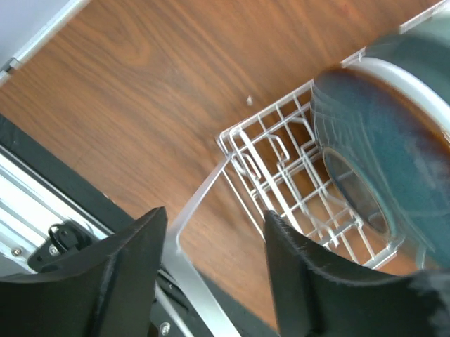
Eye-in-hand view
remaining stroke from the gripper tips to the dish rack seen at <275, 171> - 7 in
the dish rack seen at <275, 171> left-right relation to gripper - Right
